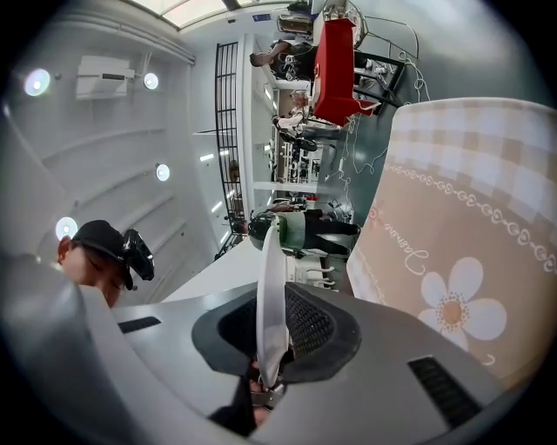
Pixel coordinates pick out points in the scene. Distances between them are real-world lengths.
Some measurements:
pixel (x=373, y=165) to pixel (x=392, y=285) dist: 152 cm
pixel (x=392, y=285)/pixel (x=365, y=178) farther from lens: Pixel (x=365, y=178)
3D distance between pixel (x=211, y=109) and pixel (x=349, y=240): 592 cm
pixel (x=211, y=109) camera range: 366 cm
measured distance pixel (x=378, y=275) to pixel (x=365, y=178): 158 cm
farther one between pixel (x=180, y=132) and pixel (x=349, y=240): Pixel (x=180, y=132)
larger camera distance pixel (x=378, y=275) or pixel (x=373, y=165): Pixel (x=373, y=165)
